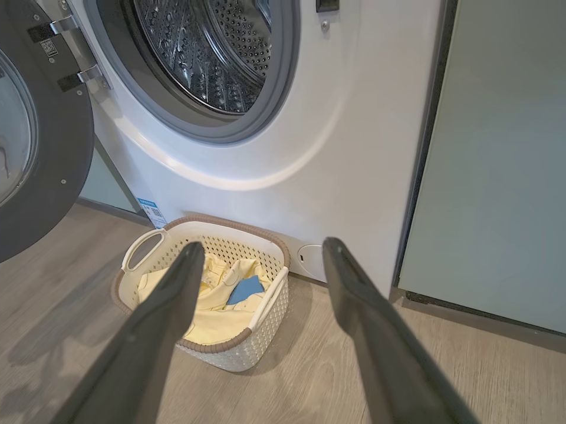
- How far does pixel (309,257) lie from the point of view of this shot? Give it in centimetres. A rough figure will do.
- ~52cm
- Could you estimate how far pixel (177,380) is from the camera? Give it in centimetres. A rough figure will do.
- ~48cm
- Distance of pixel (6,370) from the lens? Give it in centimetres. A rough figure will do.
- ~54cm
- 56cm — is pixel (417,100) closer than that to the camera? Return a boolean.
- True
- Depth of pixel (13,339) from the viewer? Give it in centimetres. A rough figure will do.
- ~60cm
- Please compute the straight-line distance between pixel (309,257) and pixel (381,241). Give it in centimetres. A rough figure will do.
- ~15cm
